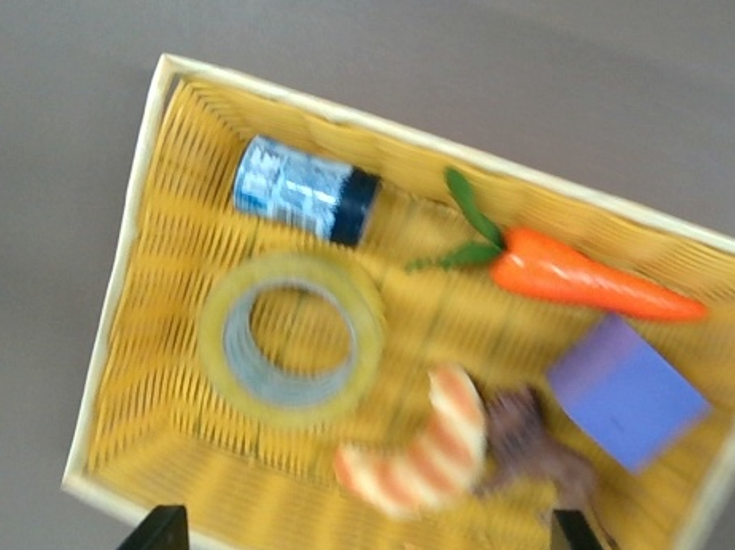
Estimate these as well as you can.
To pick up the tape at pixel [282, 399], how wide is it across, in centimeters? 11.2
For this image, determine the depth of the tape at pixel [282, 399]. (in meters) 0.392
